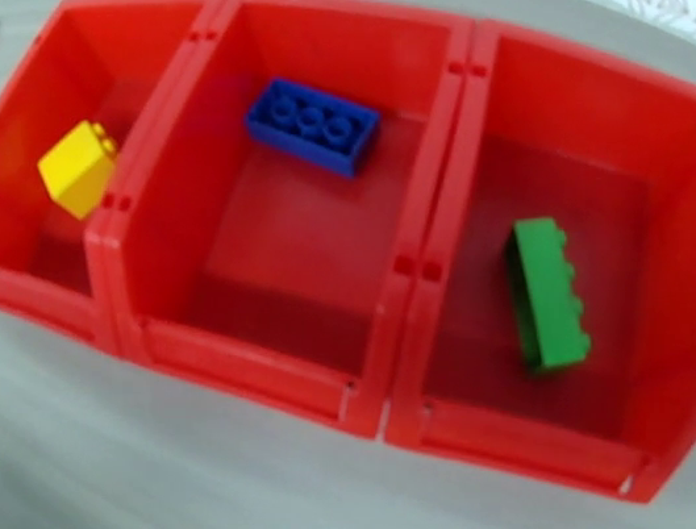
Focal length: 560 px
How much distance separates the camera from the red tray at (x=425, y=266)? (Unit: inches)
Answer: 7.1
How much distance separates the camera from point (x=69, y=119)? (Unit: inches)
Answer: 11.8
How much distance separates the camera from point (x=695, y=378)? (Unit: inches)
Answer: 6.6
How much distance separates the camera from point (x=12, y=284)? (Unit: inches)
Answer: 9.6
How much distance separates the camera from point (x=51, y=498)? (Unit: inches)
Answer: 9.7
